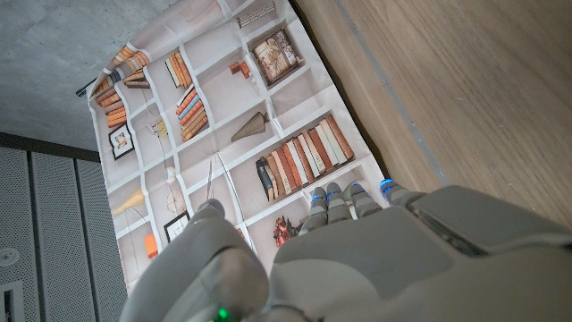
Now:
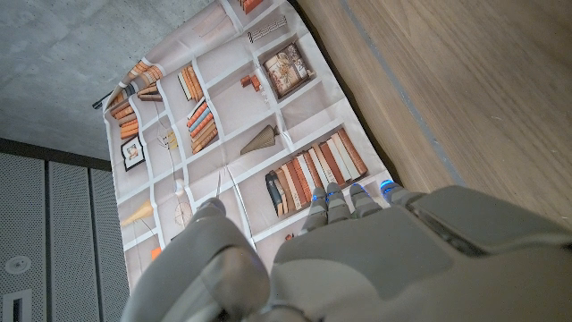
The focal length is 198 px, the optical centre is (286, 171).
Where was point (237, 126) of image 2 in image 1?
[227, 113]
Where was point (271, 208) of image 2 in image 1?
[262, 193]
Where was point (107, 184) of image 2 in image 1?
[95, 175]
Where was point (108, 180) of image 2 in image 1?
[96, 171]
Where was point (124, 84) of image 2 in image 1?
[109, 70]
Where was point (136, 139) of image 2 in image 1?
[124, 128]
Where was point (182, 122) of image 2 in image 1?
[171, 110]
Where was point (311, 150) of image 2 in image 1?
[300, 136]
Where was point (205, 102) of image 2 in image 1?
[194, 89]
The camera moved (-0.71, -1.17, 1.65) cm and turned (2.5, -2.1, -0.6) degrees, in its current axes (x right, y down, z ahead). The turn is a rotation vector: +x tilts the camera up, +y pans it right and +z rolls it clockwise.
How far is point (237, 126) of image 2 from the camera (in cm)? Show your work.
Same point in image 1: (227, 113)
Lens distortion: small
Without the rotation = (227, 113) rotated by (-2.5, 2.1, 0.6) degrees = (236, 122)
Disparity in y = 122 - 126 = -4 px, too small to triangulate
Estimated depth ≈ 64.9 cm
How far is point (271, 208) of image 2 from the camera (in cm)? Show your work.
Same point in image 1: (262, 193)
Lens distortion: small
Without the rotation = (262, 193) rotated by (-2.5, 2.1, 0.6) degrees = (269, 201)
Disparity in y = 201 - 208 = -7 px, too small to triangulate
Estimated depth ≈ 54.6 cm
